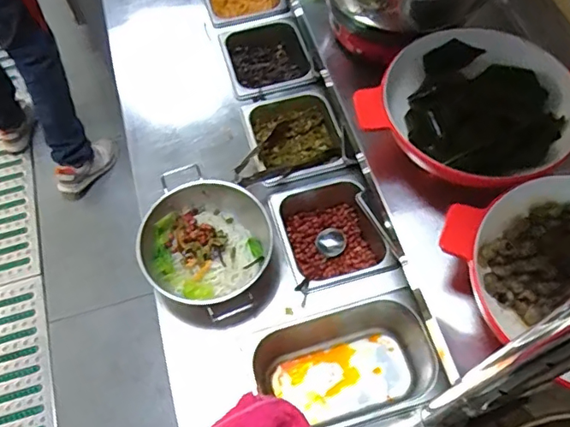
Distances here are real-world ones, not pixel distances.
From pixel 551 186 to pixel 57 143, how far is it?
1.454 meters

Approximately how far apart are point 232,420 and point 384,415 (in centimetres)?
19.5

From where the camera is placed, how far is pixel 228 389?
77.8 centimetres

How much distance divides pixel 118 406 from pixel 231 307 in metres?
0.937

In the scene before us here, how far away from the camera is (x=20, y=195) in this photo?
1737 mm

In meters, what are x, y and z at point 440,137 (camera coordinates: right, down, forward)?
(0.174, -0.085, 0.602)

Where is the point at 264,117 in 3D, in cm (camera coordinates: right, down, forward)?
(-3.7, -17.0, 94.8)

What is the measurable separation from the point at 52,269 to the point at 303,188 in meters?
1.042

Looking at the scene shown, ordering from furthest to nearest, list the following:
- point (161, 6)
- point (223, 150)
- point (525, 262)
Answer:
1. point (161, 6)
2. point (223, 150)
3. point (525, 262)

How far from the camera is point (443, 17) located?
2.088 ft

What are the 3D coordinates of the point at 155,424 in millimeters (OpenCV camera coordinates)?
(-352, 573, 1452)

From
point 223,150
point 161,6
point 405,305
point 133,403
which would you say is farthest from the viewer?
point 133,403

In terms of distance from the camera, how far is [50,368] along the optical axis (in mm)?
1463

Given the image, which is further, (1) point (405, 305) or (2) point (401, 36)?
(1) point (405, 305)

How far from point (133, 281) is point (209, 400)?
872mm

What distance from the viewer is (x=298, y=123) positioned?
3.136ft

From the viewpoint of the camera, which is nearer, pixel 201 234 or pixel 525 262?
pixel 525 262

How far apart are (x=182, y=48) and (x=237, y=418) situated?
898mm

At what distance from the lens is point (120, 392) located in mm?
1445

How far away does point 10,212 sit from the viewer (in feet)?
5.640

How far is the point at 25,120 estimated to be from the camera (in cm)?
177.5

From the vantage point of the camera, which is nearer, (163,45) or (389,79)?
(389,79)

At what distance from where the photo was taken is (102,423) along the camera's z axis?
1.427 metres
